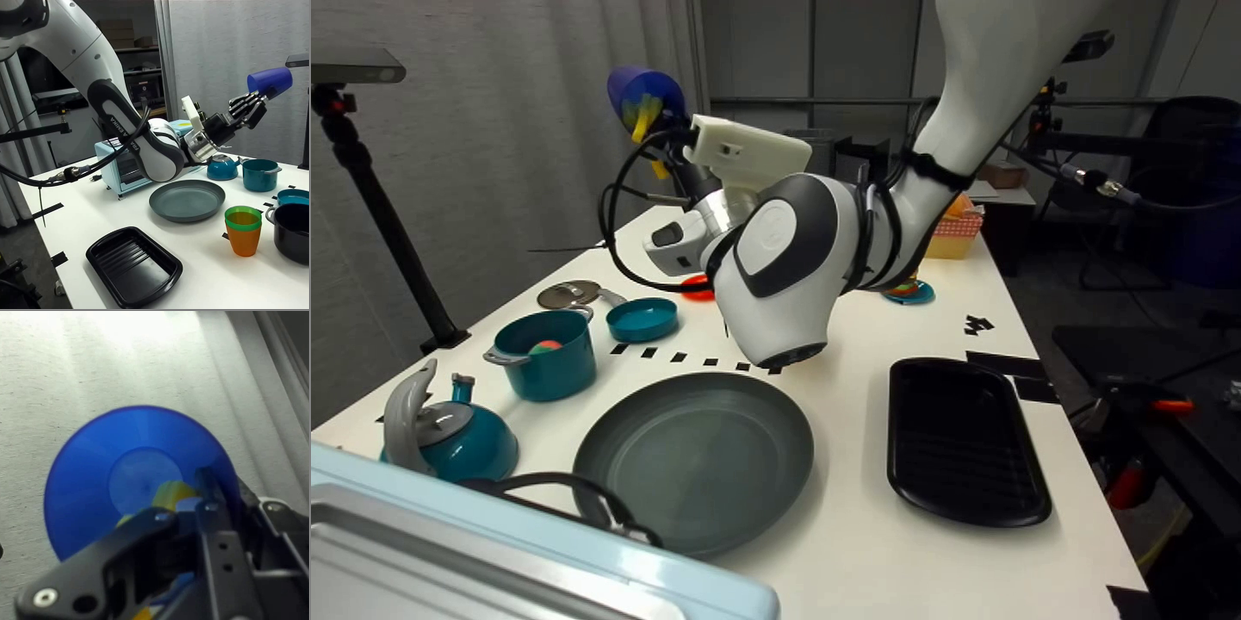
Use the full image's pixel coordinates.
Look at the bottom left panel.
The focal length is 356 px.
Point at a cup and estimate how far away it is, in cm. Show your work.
Pixel: (95, 464)
Opposite edges: (43, 500), (219, 443)
Size in the image = √((219 - 43)² + (500 - 443)²) = 185 px
Actual size ≈ 8.4 cm
Distance = focal length · actual size / size in the image = 356 · 8.4 / 185 = 16.2 cm
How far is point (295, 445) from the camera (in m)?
2.138
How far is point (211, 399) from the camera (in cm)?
182.8
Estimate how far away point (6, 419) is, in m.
1.197
